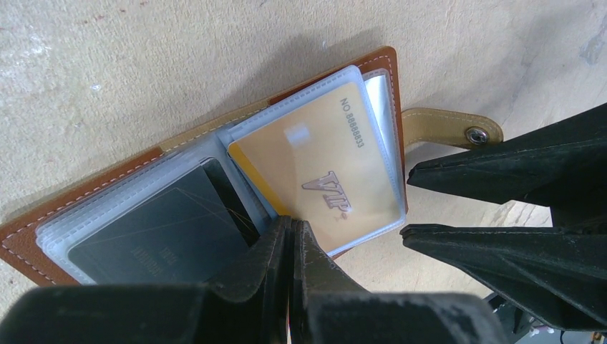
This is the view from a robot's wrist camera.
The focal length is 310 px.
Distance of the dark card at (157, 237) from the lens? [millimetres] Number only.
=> 107
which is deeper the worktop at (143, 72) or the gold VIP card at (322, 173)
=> gold VIP card
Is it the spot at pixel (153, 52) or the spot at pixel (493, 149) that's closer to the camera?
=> spot at pixel (153, 52)
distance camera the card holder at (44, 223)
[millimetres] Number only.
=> 99
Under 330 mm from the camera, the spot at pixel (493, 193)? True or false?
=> true
